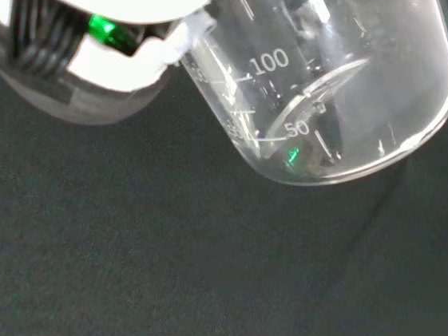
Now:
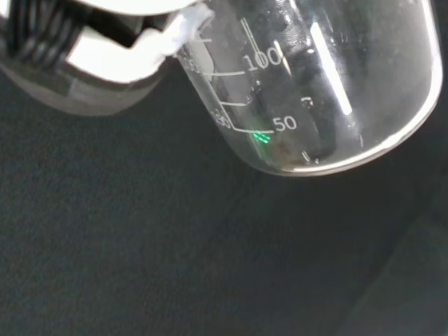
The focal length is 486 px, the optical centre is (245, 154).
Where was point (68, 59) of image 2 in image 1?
[68, 68]
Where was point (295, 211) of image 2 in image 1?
[377, 303]
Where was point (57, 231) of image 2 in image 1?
[109, 320]
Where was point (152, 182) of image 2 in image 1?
[208, 264]
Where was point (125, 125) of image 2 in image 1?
[176, 201]
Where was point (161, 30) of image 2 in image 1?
[163, 39]
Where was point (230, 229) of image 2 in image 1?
[301, 324]
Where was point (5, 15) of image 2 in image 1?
[6, 23]
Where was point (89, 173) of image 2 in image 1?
[141, 254]
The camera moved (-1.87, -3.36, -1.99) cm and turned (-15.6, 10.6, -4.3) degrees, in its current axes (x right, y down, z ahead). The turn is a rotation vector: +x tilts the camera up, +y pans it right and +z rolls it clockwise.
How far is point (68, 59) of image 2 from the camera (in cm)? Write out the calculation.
In image 1: (68, 68)
Lens distortion: small
With the camera's turn undone = (68, 68) rotated by (15.6, -10.6, 4.3) degrees = (-54, -116)
Parallax in y = -116 − 59 = -175 px
Pixels from centre = -116 − 154 = -270 px
Depth = (focal length × move down − pixels from centre × move ahead) ÷ parallax = (486 × (-3.36) − (-270) × (-1.99)) ÷ (-175) = (-1632.96 − 537.3) ÷ (-175) = -2170.26 ÷ (-175) = 12.4 cm
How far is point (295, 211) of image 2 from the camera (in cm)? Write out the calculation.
In image 1: (377, 303)
Lens distortion: small
With the camera's turn undone = (377, 303) rotated by (15.6, -10.6, 4.3) degrees = (274, 169)
Parallax in y = 169 − 211 = -42 px
Pixels from centre = 169 − 154 = 15 px
Depth = (focal length × move down − pixels from centre × move ahead) ÷ parallax = (486 × (-3.36) − 15 × (-1.99)) ÷ (-42) = (-1632.96 − (-29.85)) ÷ (-42) = -1603.11 ÷ (-42) = 38.2 cm
